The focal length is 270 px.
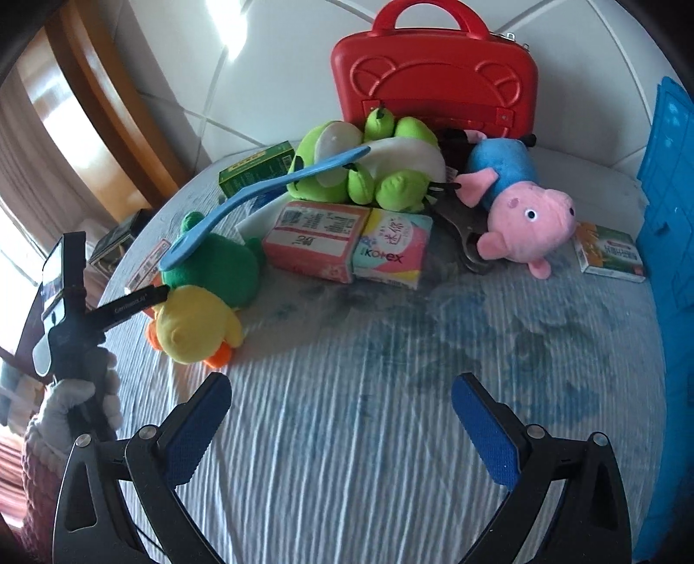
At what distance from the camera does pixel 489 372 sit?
0.719ft

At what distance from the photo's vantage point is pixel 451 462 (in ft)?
0.613

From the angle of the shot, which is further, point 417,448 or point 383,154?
point 383,154

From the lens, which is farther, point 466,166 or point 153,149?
point 153,149

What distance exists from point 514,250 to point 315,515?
32.9 centimetres

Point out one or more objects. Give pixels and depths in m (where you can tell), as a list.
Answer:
- small orange-green box (607, 256)
- Kotex pack (391, 256): 0.259 m
- shut red case (434, 83): 0.234 m
- pink tissue pack (312, 239): 0.284 m
- pink pig plush (521, 217): 0.218 m
- blue crate (668, 195)

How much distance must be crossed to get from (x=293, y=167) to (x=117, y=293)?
1.506 ft

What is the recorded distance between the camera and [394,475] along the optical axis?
19.3 centimetres

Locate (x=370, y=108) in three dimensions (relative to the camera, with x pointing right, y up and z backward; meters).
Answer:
(0.038, 0.248, -0.290)

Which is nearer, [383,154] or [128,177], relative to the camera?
[383,154]

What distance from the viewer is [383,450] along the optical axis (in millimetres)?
207

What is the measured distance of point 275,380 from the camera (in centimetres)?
26.3

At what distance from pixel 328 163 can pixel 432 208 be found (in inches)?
5.39

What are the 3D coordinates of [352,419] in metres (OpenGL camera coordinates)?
(0.010, -0.114, -0.228)

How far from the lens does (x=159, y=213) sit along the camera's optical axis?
53.6 centimetres

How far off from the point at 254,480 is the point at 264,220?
12.05 inches

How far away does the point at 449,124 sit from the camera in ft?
0.898

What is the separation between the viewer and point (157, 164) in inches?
20.53
